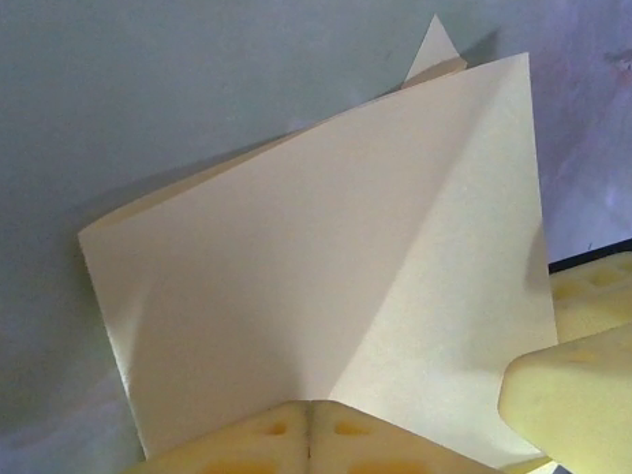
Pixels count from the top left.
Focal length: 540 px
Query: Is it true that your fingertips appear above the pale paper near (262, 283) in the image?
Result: no
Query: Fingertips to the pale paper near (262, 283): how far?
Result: 0.029 metres
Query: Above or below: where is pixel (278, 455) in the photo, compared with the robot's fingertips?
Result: below
